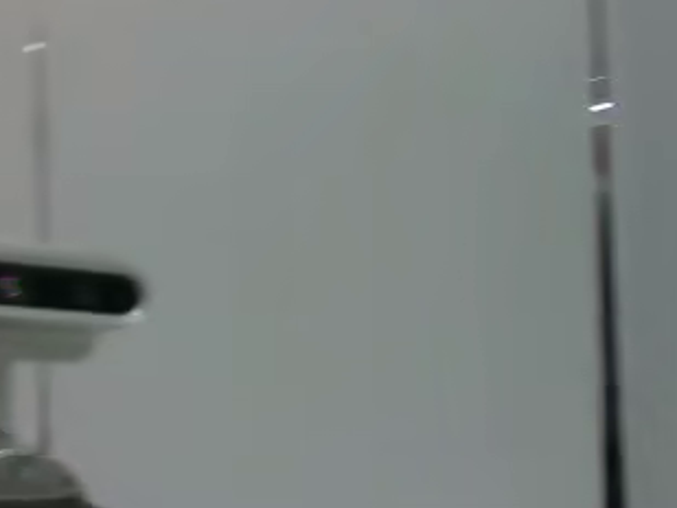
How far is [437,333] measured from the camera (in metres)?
0.946

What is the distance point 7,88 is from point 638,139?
0.441 metres

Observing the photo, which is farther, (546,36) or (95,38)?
(546,36)

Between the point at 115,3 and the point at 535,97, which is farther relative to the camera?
the point at 535,97

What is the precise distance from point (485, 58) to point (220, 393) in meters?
0.312

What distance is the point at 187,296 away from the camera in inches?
34.83

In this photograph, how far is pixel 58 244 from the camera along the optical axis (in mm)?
856

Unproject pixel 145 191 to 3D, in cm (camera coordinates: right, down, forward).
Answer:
(-12.7, -4.1, 87.8)

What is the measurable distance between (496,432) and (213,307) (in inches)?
9.05

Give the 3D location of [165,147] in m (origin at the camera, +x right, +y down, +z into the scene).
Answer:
(-0.114, -0.070, 0.884)

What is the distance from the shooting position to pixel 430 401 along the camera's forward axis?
3.091 ft

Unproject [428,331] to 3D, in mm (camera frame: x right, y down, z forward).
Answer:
(64, 56, 944)

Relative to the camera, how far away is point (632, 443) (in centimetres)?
98.1

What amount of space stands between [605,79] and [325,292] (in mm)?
277

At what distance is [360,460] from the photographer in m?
0.922

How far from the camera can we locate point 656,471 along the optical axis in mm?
949

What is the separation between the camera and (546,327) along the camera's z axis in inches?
38.43

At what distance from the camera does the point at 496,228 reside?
966 mm

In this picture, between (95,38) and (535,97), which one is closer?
(95,38)

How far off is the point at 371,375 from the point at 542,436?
143 millimetres

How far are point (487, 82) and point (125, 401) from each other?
0.347 metres
